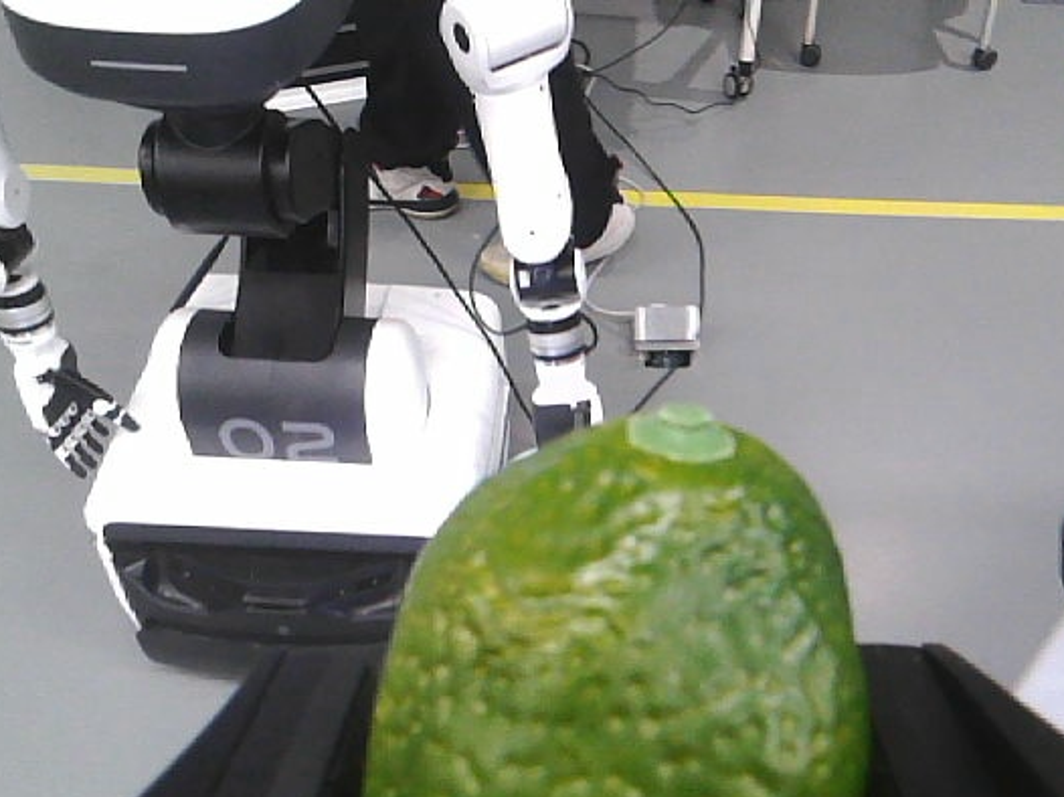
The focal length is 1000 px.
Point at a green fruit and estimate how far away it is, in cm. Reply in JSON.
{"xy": [617, 743], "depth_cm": 8.9}
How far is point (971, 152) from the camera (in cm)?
241.0
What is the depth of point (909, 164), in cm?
236.3
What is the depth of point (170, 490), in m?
1.196
